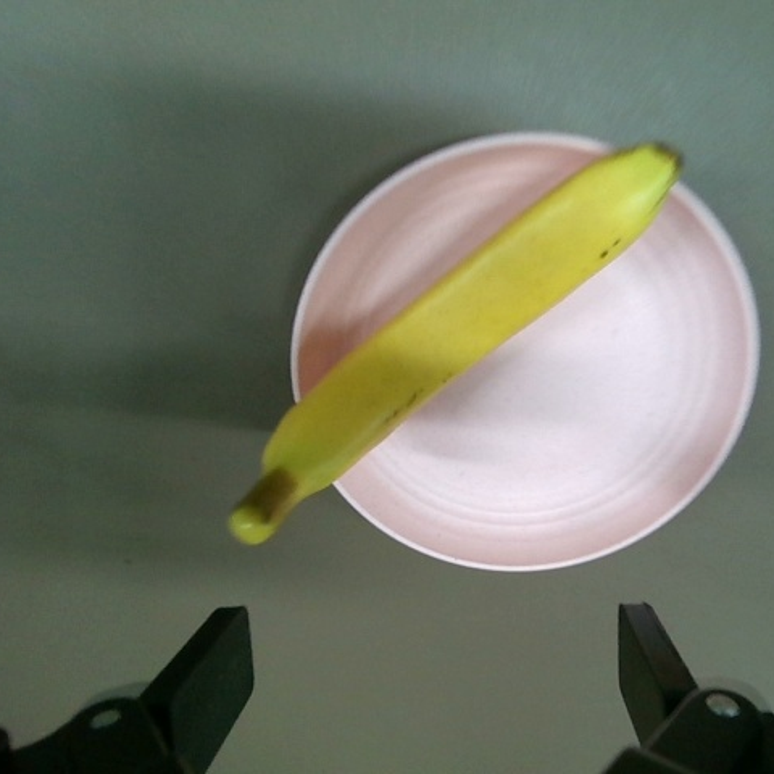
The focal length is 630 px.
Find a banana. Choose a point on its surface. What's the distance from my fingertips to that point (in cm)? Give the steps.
Where the fingertips would meet: at (435, 616), depth ≈ 16.4 cm
Banana: at (574, 233), depth ≈ 22.2 cm
Ahead = object depth − fingertip depth = 22.2 − 16.4 = 5.8 cm
Right of the fingertips ≈ 4.6 cm
Down from the fingertips ≈ -11.6 cm
Straight-line distance = √(ahead² + right² + down²) = √(5.8² + 4.6² + (-11.6)²) = 13.8 cm
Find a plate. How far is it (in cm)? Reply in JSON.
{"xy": [595, 423], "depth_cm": 29.0}
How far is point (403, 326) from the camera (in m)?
0.239
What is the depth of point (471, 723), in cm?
37.6
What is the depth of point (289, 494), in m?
0.235
